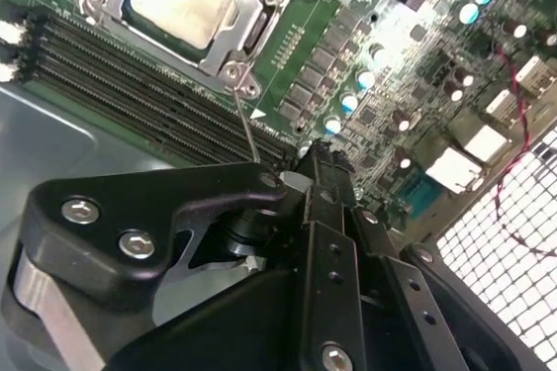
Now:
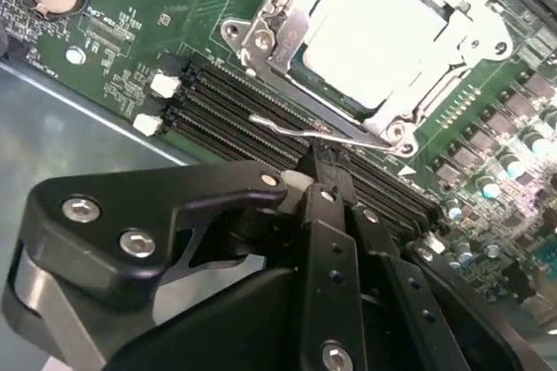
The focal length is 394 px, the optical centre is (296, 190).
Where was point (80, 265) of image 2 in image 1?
on the gripper
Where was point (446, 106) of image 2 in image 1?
[277, 46]
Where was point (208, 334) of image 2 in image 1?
on the gripper
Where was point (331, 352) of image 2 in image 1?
on the gripper
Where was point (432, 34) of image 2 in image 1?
out of view
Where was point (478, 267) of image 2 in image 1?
hidden
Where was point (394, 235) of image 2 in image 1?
hidden
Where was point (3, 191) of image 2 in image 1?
out of view
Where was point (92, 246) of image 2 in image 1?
on the gripper
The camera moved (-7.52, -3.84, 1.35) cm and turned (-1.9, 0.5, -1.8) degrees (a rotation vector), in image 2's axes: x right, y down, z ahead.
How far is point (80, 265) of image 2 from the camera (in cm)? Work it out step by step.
Same point in image 1: it moves with the camera, so can't triangulate
Depth ≈ 6.5 cm
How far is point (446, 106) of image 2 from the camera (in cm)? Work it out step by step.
Same point in image 1: (277, 46)
Lens distortion: small
Corrected for the turn = (277, 46) rotated by (1.9, -0.5, 1.8) degrees = (278, 30)
Shift in x = 278 - 446 = -168 px
Pixels from centre = 278 - 296 = -18 px
Depth = (focal length · move right - pixels from centre · move ahead) / shift = (394 · (-7.52) - (-18) · 1.35) / (-168) = (-2962.88 - (-24.3)) / (-168) = -2938.58 / (-168) = 17.5 cm
